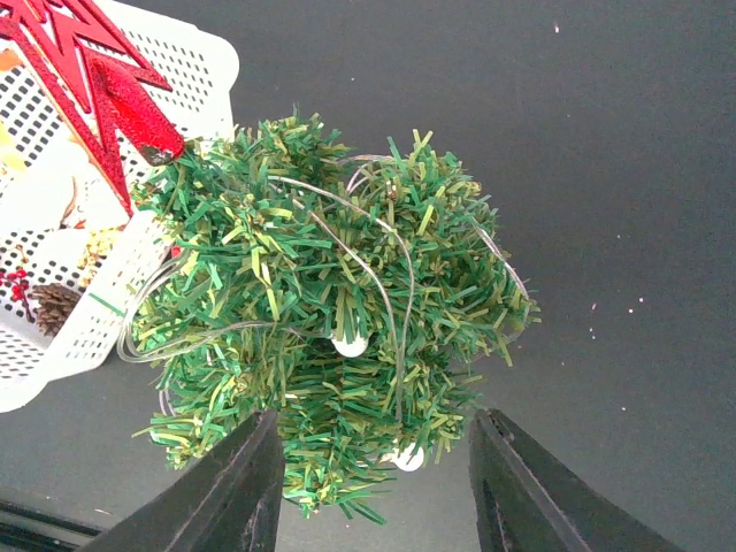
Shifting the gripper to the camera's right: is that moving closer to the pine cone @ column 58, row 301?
no
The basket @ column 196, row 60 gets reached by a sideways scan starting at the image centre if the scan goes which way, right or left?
left
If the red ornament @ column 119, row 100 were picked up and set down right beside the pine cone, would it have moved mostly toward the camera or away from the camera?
away from the camera
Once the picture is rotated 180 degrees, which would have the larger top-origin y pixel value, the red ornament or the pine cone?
the red ornament
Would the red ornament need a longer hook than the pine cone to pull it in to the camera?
no
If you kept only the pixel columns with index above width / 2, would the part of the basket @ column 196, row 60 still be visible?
no
